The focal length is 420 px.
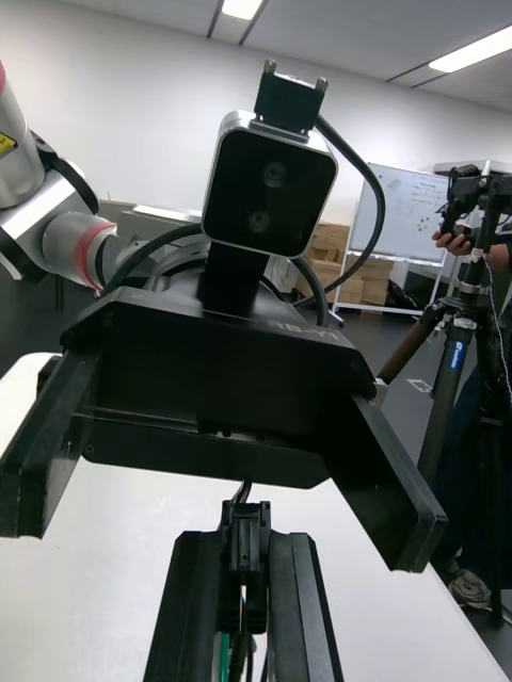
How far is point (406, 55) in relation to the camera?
4.11 m

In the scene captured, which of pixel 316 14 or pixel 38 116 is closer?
pixel 316 14

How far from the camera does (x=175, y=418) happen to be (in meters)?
0.15

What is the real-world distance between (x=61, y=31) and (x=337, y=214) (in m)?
3.32

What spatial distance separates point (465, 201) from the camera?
937 millimetres

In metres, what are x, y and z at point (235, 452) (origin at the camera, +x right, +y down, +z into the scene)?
(-0.006, 0.042, 0.162)

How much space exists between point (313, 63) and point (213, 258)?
211.30 inches

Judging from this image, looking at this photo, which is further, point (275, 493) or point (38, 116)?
point (38, 116)

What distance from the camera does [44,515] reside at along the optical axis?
90mm

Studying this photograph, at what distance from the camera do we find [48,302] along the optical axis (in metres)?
3.81

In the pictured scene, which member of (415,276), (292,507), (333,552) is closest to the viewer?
(333,552)

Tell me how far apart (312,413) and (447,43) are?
4870mm

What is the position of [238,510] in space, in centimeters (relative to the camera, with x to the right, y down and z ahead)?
(-0.3, 4.0, 10.0)

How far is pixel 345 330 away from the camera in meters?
4.40

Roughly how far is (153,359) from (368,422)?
3.03 inches

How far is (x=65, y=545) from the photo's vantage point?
1.678ft

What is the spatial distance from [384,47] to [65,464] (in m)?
5.02

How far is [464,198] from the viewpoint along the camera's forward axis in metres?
0.94

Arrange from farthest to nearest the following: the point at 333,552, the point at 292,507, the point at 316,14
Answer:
1. the point at 316,14
2. the point at 292,507
3. the point at 333,552

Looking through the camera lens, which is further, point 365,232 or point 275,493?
point 365,232

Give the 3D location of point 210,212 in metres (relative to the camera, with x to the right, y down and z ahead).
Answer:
(-0.014, -0.046, 0.150)

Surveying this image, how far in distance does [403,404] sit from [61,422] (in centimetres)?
319.0

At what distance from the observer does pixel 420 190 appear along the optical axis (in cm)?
455.1
